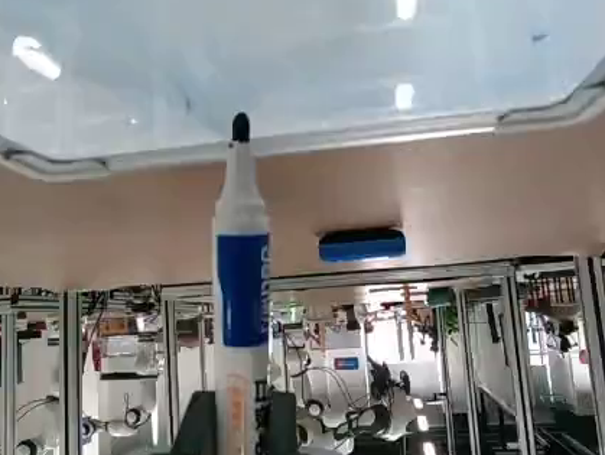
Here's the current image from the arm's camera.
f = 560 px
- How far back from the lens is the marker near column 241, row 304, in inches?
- I'd say 5.4 in.
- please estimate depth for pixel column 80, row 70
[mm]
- Its depth is about 200 mm.
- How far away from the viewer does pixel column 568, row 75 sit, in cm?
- About 24.1 cm.
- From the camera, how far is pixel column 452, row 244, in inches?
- I'd estimate 35.4 in.
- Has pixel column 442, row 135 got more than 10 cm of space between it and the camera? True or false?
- True.
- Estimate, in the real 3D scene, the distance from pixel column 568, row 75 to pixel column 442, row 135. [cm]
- approx 6.7 cm
